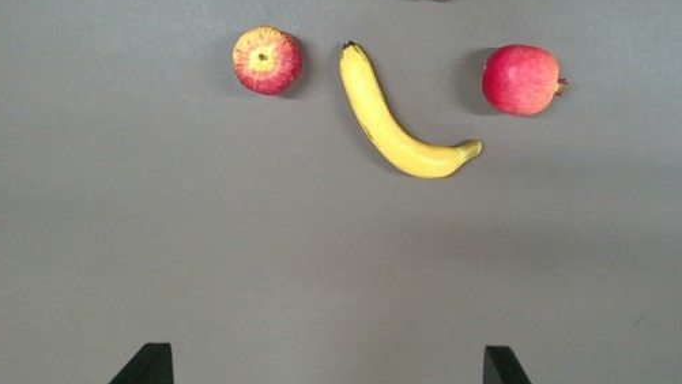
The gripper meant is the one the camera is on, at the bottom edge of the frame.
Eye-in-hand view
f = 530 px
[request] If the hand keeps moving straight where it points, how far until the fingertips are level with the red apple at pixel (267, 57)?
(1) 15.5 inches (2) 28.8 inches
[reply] (1) 15.5 inches
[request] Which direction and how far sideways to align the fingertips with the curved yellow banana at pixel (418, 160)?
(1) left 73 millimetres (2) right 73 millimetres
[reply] (2) right 73 millimetres
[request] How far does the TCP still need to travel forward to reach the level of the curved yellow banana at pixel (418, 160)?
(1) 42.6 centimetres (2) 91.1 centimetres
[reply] (1) 42.6 centimetres
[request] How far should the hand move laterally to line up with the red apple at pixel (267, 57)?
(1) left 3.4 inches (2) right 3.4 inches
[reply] (1) left 3.4 inches
